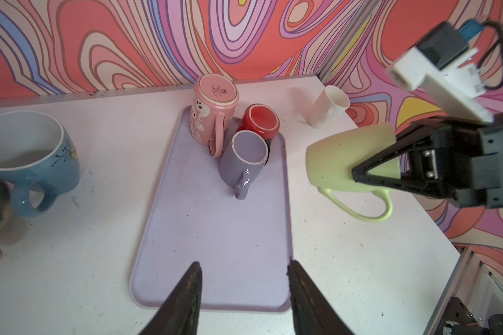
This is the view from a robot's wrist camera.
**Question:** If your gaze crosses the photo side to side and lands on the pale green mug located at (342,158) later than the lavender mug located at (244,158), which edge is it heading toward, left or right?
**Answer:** Right.

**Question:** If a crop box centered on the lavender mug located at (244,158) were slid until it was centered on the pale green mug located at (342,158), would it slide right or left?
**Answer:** Right.

